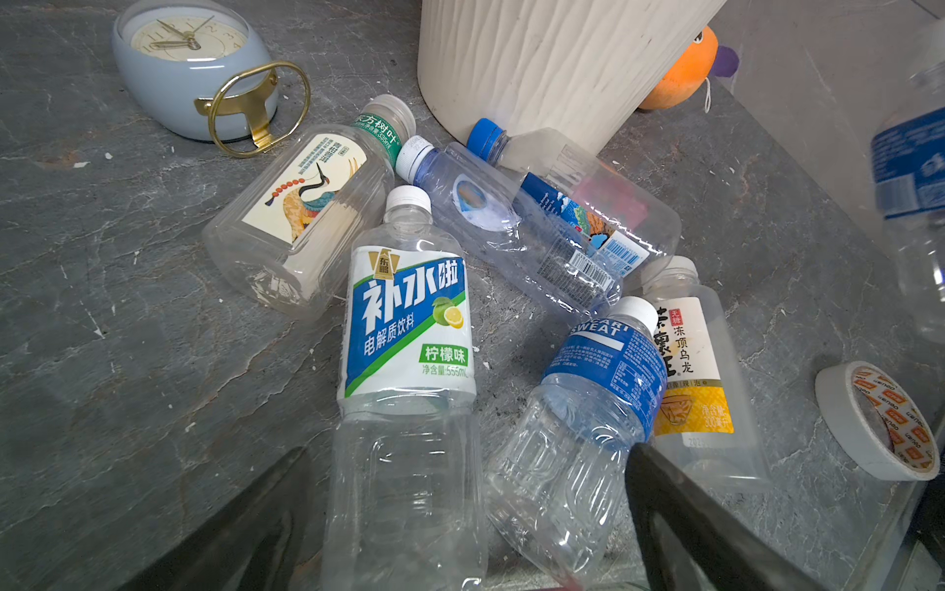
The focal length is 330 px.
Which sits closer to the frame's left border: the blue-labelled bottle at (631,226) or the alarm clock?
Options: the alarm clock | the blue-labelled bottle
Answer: the alarm clock
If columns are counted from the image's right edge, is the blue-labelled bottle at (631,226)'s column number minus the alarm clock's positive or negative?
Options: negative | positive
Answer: negative
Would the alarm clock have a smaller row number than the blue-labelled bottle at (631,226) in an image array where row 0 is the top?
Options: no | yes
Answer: yes
